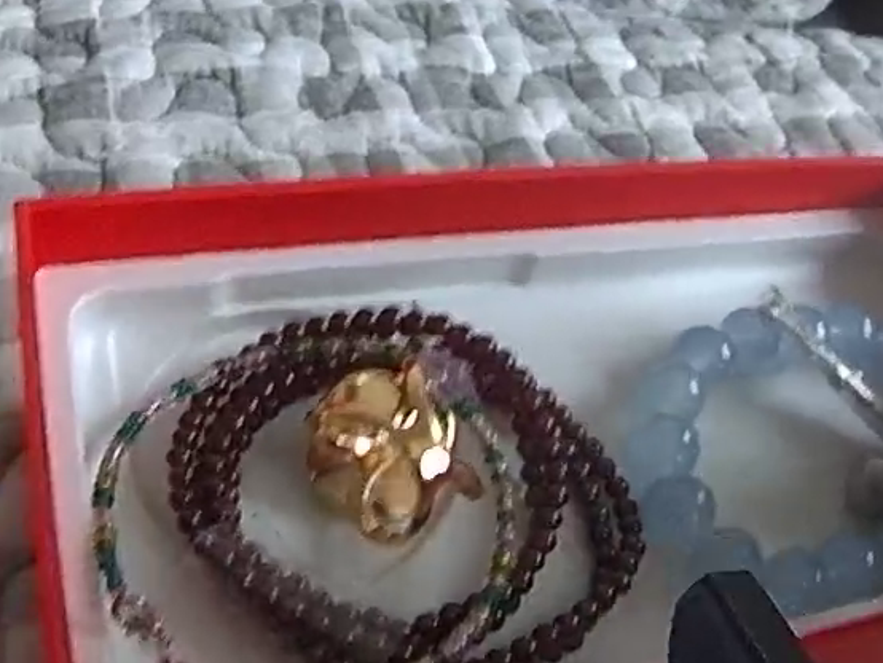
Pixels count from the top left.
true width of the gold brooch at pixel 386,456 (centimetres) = 2
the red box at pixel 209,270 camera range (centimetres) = 20
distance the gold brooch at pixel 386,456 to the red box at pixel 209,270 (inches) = 2
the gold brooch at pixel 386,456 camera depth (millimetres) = 174
